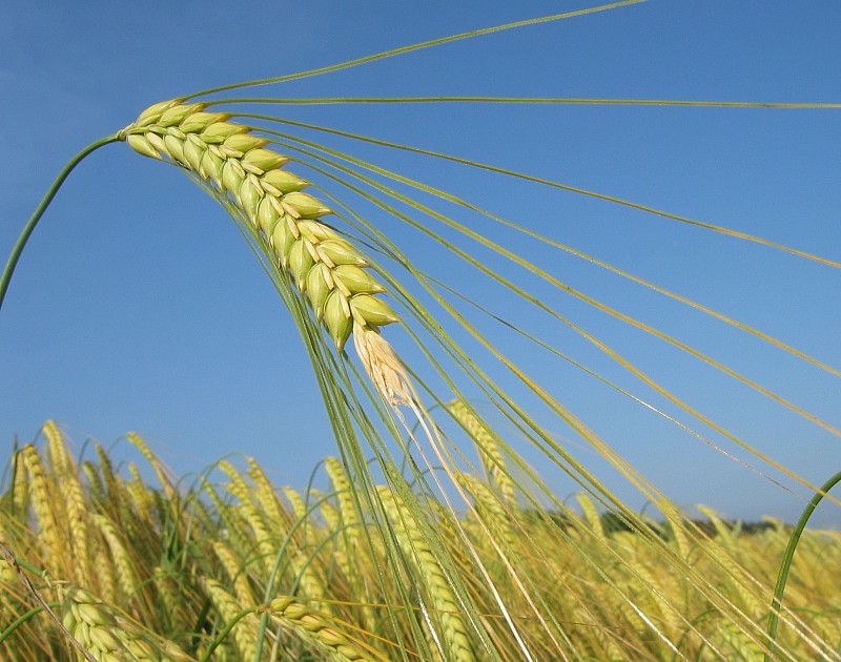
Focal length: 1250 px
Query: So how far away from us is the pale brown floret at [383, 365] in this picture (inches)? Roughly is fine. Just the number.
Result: 11
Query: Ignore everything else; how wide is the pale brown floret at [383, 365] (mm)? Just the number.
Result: 8
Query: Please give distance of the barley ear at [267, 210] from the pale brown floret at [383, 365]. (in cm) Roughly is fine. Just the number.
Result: 6
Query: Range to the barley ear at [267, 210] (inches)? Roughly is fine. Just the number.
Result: 12
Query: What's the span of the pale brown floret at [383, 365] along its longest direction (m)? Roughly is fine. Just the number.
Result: 0.02
